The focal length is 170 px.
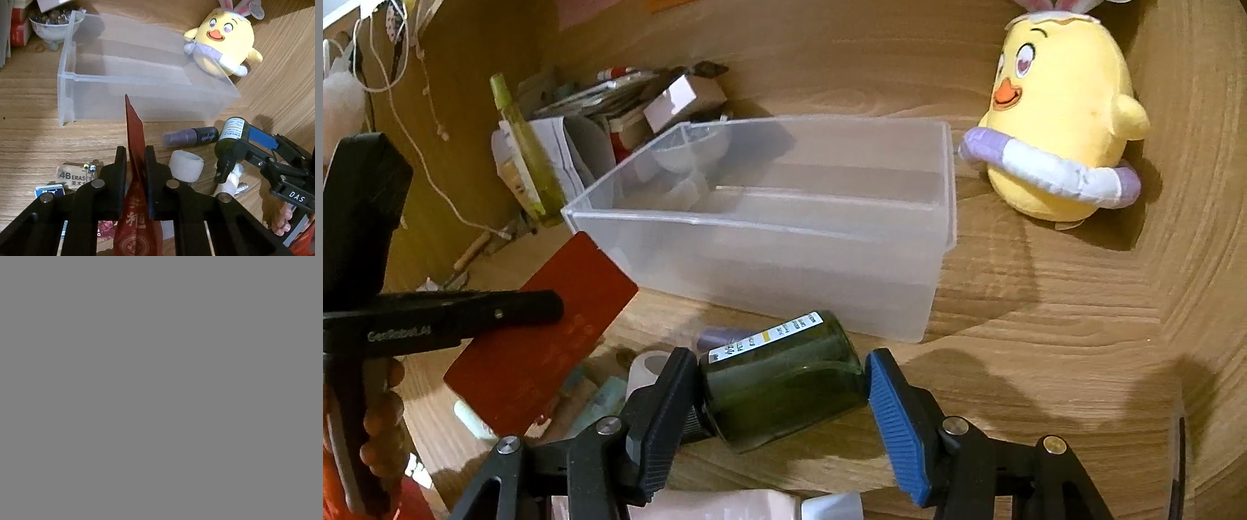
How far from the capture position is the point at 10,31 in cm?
15.5

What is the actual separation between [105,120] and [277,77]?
1.340 ft

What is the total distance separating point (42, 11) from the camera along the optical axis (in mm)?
175

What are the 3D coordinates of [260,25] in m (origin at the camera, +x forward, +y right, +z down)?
(0.331, 0.296, -0.263)

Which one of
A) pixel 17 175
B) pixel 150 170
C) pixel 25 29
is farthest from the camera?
pixel 25 29

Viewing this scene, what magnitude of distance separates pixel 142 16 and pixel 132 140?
1.141 feet

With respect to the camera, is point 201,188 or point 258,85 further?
point 258,85

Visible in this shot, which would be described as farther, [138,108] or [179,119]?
[179,119]

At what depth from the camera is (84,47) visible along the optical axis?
0.250 m

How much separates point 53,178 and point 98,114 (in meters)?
0.089

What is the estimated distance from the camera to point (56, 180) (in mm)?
133

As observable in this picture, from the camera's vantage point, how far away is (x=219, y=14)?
31.7 cm

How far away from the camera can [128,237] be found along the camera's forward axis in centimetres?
7.4

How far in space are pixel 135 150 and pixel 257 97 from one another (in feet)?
1.337

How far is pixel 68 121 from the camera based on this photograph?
7.04 inches

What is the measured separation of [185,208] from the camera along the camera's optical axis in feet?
0.224

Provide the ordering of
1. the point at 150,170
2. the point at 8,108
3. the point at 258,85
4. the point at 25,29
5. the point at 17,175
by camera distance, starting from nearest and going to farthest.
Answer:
the point at 150,170, the point at 17,175, the point at 8,108, the point at 25,29, the point at 258,85

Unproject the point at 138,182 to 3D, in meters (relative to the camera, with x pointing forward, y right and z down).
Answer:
(0.099, -0.011, 0.034)

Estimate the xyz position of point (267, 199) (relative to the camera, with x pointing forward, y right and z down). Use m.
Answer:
(0.252, 0.213, 0.140)

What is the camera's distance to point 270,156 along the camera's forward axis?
14.7 centimetres

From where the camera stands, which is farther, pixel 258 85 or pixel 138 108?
pixel 258 85

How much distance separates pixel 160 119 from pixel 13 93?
211mm

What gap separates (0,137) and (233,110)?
1.397 ft
